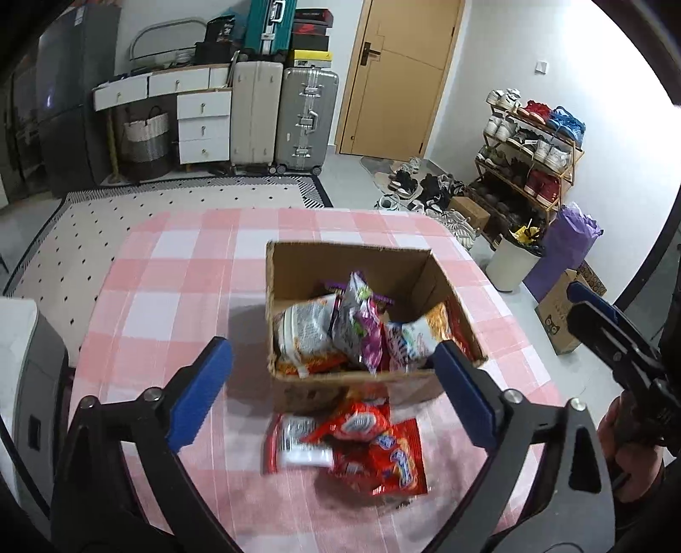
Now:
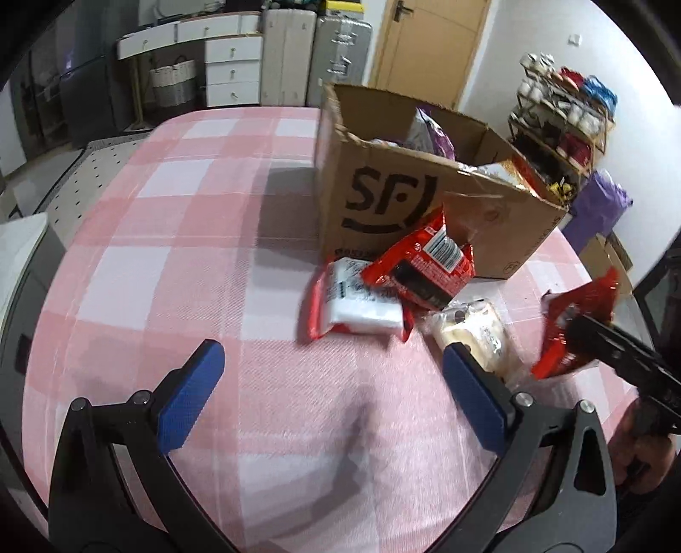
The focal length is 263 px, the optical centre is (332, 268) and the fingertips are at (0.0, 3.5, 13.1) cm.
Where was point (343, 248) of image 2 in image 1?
[289, 410]
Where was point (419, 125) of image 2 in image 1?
[352, 294]
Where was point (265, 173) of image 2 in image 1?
[226, 317]
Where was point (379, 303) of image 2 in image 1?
[315, 450]
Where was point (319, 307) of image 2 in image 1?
[275, 451]
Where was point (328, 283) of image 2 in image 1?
[279, 436]
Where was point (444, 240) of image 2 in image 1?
[357, 420]
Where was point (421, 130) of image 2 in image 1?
[352, 302]
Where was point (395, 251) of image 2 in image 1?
[322, 426]
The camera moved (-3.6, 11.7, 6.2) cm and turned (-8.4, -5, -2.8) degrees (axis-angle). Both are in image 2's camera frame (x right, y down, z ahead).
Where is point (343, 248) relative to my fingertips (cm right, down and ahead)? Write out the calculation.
Same point in image 1: (289, 410)
Lens distortion: too large to triangulate
Depth ~ 18.5 cm
Right of the camera = (x - centre x) * depth / focal length = (343 - 332) * 18.5 / 263 = 0.8 cm
Down from the camera = (y - centre y) * depth / focal length = (248 - 268) * 18.5 / 263 = -1.4 cm
From the fingertips = (right, down, depth) - fingertips = (0.8, -1.4, 18.5) - (0.0, 3.5, 13.1) = (0.8, -4.9, 5.4) cm
Between the fingers? no
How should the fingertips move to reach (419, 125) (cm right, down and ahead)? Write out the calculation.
Same point in image 1: (352, 294)
Lens distortion: too large to triangulate
Depth ~ 19.5 cm
Right of the camera ~ 7.6 cm
Down from the camera ~ -12.5 cm
From the fingertips = (right, down, depth) - fingertips = (7.6, -12.5, 19.5) - (0.0, 3.5, 13.1) = (7.6, -16.0, 6.4) cm
Between the fingers? no
